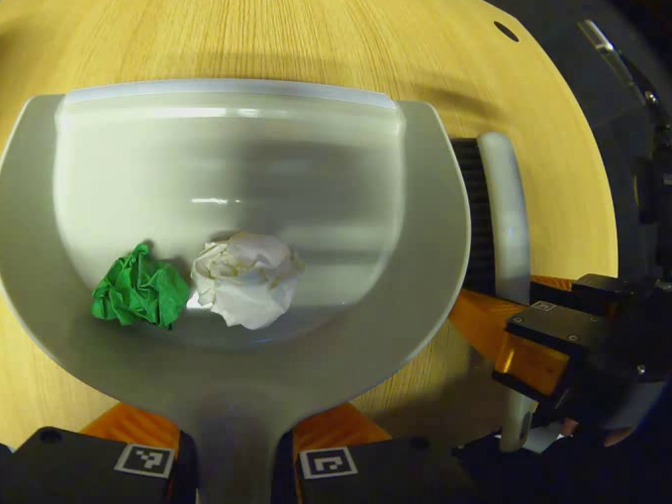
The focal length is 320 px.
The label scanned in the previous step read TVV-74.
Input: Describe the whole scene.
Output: A pale grey dustpan holding a crumpled green piece and a crumpled white piece sits over a wooden surface. A brush with dark bristles is to its right, and black and orange gripper parts with square printed markers are visible at the bottom and right.
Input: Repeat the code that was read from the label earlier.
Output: The label code was TVV-74.
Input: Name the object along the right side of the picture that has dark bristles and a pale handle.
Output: It is a brush.
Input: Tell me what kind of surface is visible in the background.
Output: It is a light wood-grain surface with a curved edge.
Input: Between the point at <309, 445> and the point at <298, 233>, which is at greater depth?
Output: The point at <298, 233> is further.
